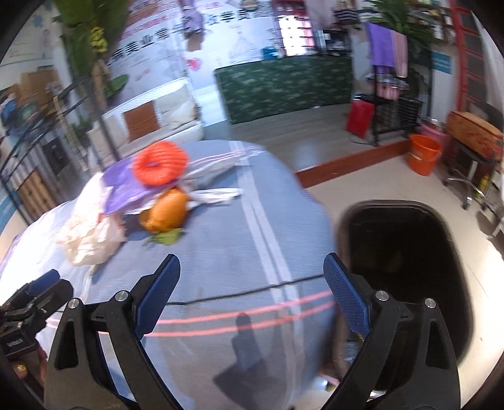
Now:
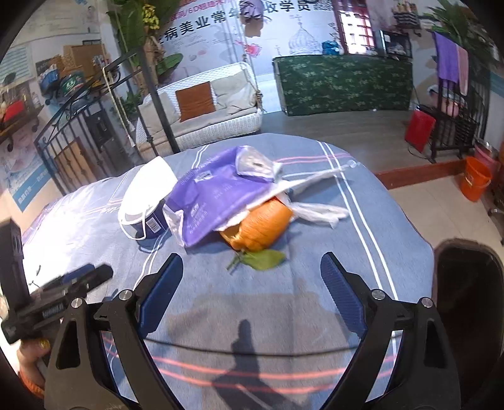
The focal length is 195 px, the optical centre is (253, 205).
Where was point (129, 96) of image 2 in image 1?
[81, 122]
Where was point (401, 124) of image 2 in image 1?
[343, 116]
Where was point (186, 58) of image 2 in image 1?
[132, 78]
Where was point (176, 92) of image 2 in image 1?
[123, 114]
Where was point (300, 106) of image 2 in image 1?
[242, 113]
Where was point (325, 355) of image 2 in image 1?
[209, 302]
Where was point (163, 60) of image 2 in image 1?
[111, 83]
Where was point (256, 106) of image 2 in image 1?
[196, 119]
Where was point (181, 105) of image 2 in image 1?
[129, 126]
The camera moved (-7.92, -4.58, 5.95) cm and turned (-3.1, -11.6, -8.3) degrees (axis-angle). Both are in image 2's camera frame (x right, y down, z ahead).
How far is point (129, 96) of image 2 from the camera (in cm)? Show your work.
In image 1: (81, 122)
Lens distortion: too large to triangulate
Depth by eye ≈ 191.9 cm
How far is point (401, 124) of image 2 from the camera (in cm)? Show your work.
In image 1: (343, 116)
Lens distortion: too large to triangulate
Depth by eye ≈ 151.5 cm
